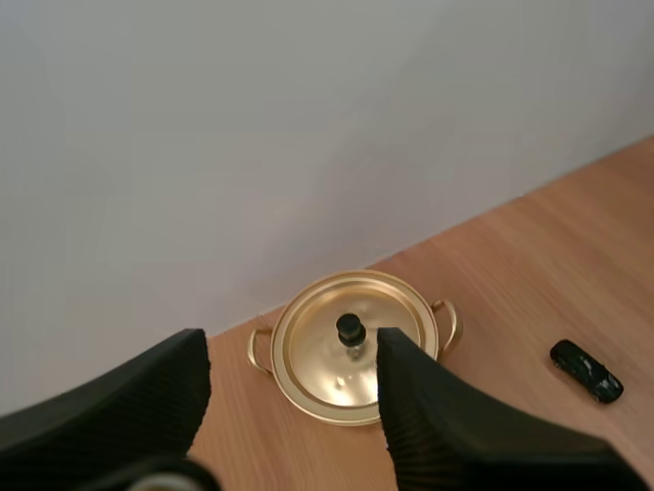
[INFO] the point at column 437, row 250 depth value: 54.6 centimeters
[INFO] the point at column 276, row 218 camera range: 44.2 centimeters
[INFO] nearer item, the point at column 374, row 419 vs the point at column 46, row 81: the point at column 46, row 81
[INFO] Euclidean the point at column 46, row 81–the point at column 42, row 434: 31.0 centimeters
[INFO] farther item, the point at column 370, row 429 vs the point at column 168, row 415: the point at column 370, row 429
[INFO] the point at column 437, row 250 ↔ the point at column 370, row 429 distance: 25.2 centimeters
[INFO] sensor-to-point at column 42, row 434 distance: 6.0 centimeters
